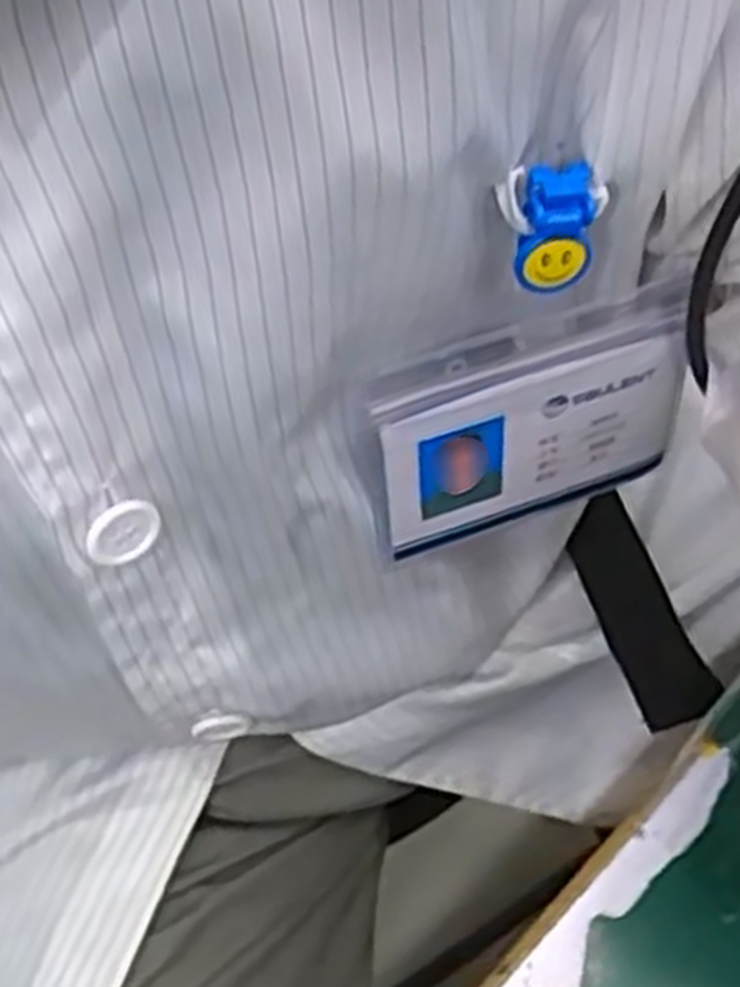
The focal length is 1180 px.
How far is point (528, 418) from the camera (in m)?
0.335
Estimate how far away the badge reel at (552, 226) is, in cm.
28.1
